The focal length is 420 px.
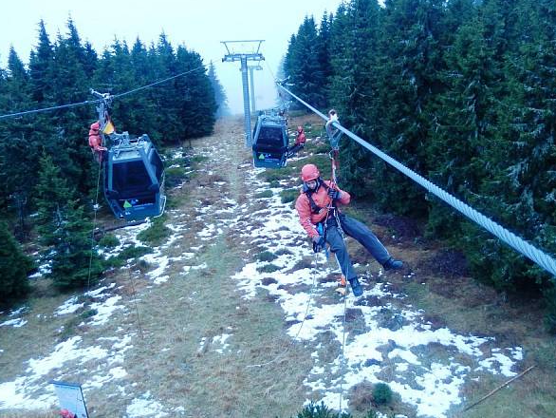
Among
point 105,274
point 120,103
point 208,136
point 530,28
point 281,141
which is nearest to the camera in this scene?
point 530,28

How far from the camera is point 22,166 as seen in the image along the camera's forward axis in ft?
89.9

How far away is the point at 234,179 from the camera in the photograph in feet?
115

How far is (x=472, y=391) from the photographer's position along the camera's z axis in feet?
39.1

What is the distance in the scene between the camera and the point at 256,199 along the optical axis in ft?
97.4

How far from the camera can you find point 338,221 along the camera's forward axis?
27.8 feet

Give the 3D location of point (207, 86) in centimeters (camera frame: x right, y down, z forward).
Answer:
(-884, -1549, 5408)

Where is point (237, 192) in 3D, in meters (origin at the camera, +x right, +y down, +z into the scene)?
(-2.96, -1.26, 31.90)

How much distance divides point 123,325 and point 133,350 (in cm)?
196

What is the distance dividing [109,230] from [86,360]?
42.8 ft

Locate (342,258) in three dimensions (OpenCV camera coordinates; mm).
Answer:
(1302, 986, 8296)

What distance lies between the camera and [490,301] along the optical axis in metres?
16.0

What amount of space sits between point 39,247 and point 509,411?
27126mm

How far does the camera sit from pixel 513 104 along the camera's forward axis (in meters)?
13.2

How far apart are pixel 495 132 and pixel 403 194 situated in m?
8.46

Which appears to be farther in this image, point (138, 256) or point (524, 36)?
point (138, 256)

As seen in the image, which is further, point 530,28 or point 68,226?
point 68,226

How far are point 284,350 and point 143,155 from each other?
8.23 m

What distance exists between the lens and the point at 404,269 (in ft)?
62.6

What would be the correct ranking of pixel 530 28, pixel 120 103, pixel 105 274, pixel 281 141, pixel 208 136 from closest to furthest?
1. pixel 530 28
2. pixel 281 141
3. pixel 105 274
4. pixel 120 103
5. pixel 208 136

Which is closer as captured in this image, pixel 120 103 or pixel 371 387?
pixel 371 387

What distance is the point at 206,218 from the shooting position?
27893 mm

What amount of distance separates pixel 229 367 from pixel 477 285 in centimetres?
1054
